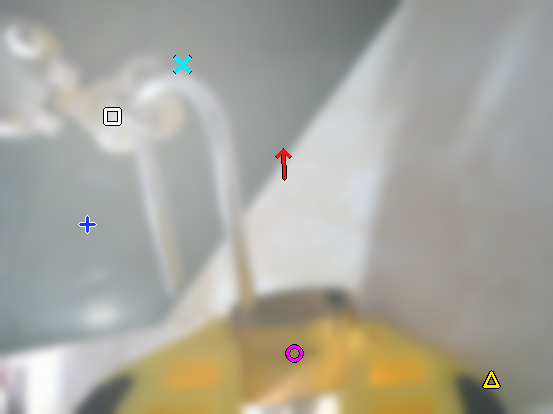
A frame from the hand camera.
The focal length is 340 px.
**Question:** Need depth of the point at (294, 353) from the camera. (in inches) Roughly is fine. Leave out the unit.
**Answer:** 3

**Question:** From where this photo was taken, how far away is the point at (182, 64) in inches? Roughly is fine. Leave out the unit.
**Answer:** 3

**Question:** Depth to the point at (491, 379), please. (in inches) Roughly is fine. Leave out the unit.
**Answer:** 3

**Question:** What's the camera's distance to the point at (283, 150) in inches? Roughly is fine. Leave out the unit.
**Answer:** 5

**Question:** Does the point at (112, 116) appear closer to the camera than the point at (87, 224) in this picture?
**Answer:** yes

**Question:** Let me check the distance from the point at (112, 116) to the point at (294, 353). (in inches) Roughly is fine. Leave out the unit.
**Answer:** 3

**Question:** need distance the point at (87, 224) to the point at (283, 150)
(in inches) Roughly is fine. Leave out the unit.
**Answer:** 3

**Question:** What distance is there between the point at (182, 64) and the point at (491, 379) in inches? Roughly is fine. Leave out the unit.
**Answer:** 4

